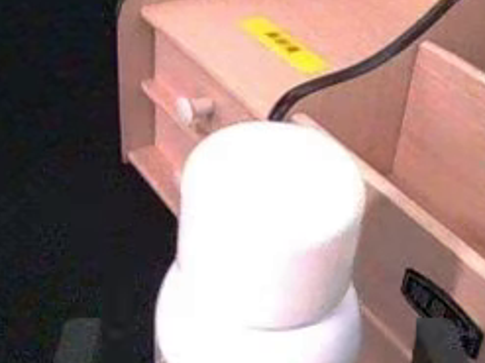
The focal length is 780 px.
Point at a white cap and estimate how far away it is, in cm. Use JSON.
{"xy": [273, 195], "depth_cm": 14.3}
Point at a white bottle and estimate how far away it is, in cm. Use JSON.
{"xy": [256, 322], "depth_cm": 14.6}
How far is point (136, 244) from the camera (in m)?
0.337
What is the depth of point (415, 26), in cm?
28.5
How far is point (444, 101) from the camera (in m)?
0.279
